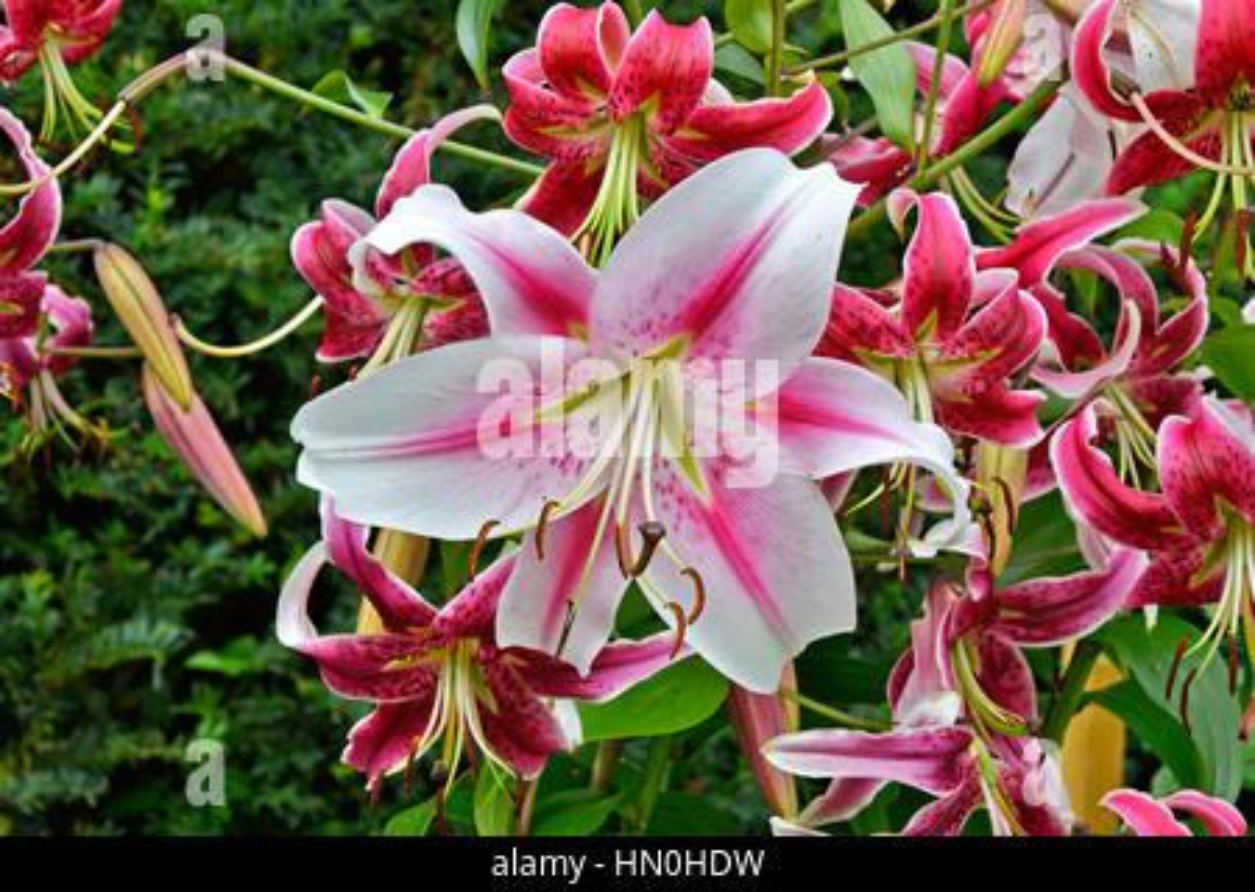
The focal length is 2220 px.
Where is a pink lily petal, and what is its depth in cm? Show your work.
Pixel: (442, 439)
Opposite edges: (299, 466), (559, 419)
Apparent size = √((559 − 299)² + (466 − 419)²) = 264 px
True size ≈ 8.0 cm
Depth = focal length × true size ÷ apparent size = 2220 × 8.0 ÷ 264 = 67.3 cm
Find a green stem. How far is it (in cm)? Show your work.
Pixel: (960, 154)
Opposite edges: (846, 235), (1058, 85)
Apparent size = √((1058 − 846)² + (235 − 85)²) = 260 px
True size ≈ 8.9 cm
Depth = focal length × true size ÷ apparent size = 2220 × 8.9 ÷ 260 = 76.0 cm
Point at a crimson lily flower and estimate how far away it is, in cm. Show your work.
Pixel: (634, 416)
Opposite edges: (299, 416), (946, 439)
Apparent size = √((946 − 299)² + (439 − 416)²) = 647 px
True size ≈ 19.7 cm
Depth = focal length × true size ÷ apparent size = 2220 × 19.7 ÷ 647 = 67.6 cm
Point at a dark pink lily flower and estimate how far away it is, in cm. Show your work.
Pixel: (447, 667)
Opposite edges: (280, 611), (609, 698)
Apparent size = √((609 − 280)² + (698 − 611)²) = 340 px
True size ≈ 11.7 cm
Depth = focal length × true size ÷ apparent size = 2220 × 11.7 ÷ 340 = 76.4 cm
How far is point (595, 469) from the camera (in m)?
0.693
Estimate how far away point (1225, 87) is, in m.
0.732
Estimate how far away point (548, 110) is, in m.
0.722
